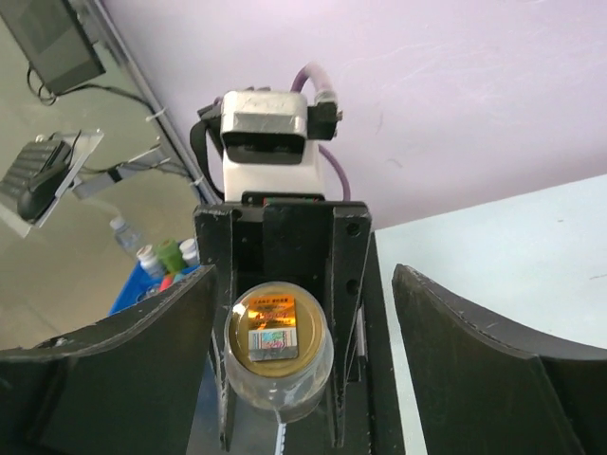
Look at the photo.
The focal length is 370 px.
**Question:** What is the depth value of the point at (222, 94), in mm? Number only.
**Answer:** 709

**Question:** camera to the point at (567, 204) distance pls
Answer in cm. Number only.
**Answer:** 67.5

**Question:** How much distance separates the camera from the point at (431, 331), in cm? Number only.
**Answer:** 10.5

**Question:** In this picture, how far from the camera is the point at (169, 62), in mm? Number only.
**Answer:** 680

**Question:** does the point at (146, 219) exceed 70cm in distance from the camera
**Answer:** Yep.

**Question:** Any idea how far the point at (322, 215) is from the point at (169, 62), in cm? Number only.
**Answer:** 61.3

